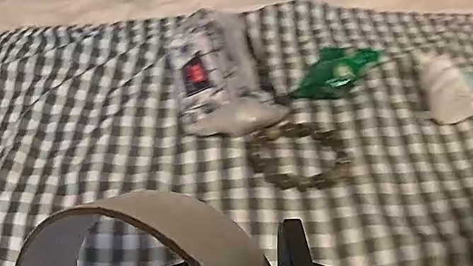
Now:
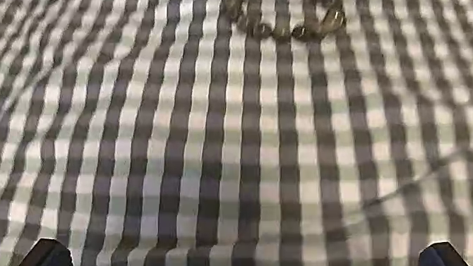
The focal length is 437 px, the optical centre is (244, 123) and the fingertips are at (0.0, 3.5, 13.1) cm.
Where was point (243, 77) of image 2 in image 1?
[276, 227]
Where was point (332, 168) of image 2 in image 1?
out of view
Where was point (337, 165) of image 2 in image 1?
out of view
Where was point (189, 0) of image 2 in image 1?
[214, 146]
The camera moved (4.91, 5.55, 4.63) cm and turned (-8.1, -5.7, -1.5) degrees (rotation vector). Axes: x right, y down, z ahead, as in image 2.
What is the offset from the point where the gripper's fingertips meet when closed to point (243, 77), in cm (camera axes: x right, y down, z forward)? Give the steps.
Match in image 1: (276, 227)
Lens distortion: small
Corrected for the turn = (276, 227) rotated by (8.1, 5.7, 1.5) degrees = (317, 166)
Shift in y = 166 - 77 = 89 px
Pixels from centre = 166 - 123 = 43 px
Depth = (focal length · move down - pixels from centre · move ahead) / shift = (437 · 5.55 - 43 · 4.63) / 89 = (2425.35 - 199.09) / 89 = 2226.26 / 89 = 25.0 cm
Right of the camera = (x - centre x) · depth / focal length = (243 - 244) · 25.0 / 437 = -0.1 cm
Down from the camera = (y - centre y) · depth / focal length = (77 - 123) · 25.0 / 437 = -2.6 cm
Offset = (right, down, depth) - fingertips = (-0.1, -2.6, 25.0) - (0.0, 3.5, 13.1) = (-0.1, -6.1, 11.9) cm
Between the fingers? no
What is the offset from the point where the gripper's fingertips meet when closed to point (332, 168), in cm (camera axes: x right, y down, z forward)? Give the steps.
Match in image 1: out of view, so can't triangulate
Depth by eye ≈ 20.7 cm
Right of the camera = (x - centre x) · depth / focal length = (332 - 244) · 20.7 / 437 = 4.2 cm
Down from the camera = (y - centre y) · depth / focal length = (168 - 123) · 20.7 / 437 = 2.1 cm
Offset = (right, down, depth) - fingertips = (4.2, 2.1, 20.7) - (0.0, 3.5, 13.1) = (4.2, -1.4, 7.6) cm
Between the fingers? no
